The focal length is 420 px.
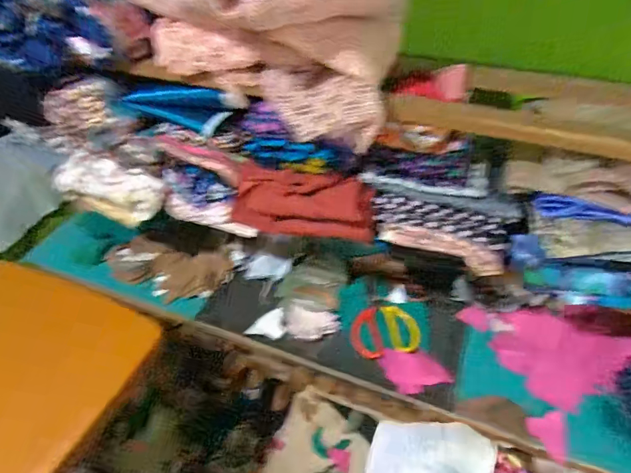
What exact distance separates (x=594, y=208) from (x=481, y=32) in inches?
11.78

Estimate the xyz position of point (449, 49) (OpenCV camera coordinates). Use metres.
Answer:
(0.200, -0.280, 0.622)

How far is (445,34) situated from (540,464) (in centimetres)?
82.3

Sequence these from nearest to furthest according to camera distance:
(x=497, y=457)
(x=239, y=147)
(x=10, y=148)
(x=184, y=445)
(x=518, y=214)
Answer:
1. (x=497, y=457)
2. (x=518, y=214)
3. (x=239, y=147)
4. (x=10, y=148)
5. (x=184, y=445)

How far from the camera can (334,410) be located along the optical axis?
133.4 centimetres

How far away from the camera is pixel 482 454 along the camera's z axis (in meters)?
0.44

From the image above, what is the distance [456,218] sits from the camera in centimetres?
62.2

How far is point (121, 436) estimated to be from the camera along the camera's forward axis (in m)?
1.18

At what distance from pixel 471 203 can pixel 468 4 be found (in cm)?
28.5

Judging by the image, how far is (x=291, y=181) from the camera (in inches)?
25.31

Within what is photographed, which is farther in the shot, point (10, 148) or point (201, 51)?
point (10, 148)

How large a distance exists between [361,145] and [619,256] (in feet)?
1.20

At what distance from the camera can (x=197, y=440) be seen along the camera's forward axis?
4.146 feet

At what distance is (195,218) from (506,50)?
0.59m

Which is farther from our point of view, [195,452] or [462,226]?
[195,452]

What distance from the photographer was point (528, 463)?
2.685ft

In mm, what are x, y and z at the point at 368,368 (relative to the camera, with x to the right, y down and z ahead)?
(102, 254, 799)

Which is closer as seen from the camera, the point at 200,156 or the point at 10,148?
the point at 200,156

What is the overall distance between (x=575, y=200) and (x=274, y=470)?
118.2 centimetres

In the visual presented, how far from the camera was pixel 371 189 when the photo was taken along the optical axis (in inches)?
25.24

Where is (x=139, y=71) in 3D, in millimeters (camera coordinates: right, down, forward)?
(-275, -259, 652)

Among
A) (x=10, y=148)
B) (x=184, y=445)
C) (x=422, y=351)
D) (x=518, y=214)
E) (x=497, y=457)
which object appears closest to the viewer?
(x=497, y=457)

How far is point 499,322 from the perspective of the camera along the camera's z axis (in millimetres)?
885
